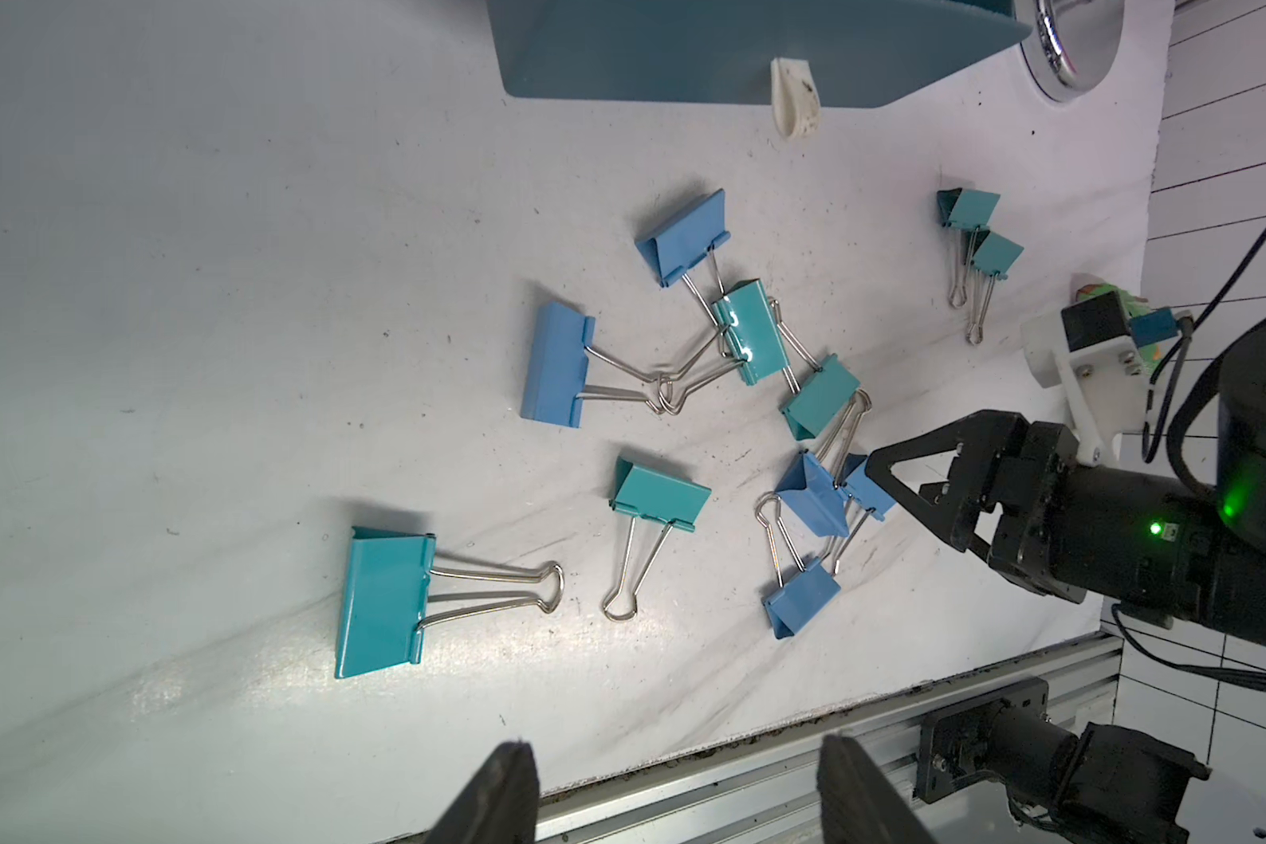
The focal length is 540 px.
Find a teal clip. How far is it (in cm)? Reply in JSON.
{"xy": [756, 343], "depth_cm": 30.7}
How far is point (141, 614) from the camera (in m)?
0.191
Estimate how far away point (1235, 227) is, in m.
0.602
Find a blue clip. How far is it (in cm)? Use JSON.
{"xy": [692, 233], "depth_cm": 28.1}
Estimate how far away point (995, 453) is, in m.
0.258
